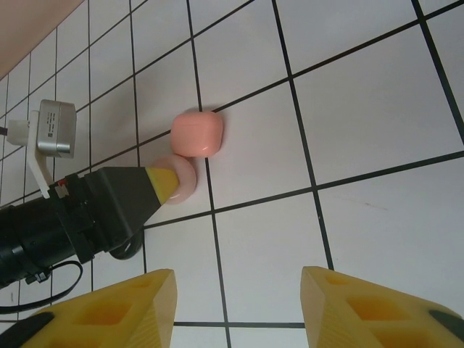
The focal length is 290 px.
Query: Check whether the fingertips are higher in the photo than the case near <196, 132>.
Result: No.
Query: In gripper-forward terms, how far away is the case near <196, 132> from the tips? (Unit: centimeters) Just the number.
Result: 19.5
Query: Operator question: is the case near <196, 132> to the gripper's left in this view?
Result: Yes.
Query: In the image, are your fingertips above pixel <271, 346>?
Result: Yes.
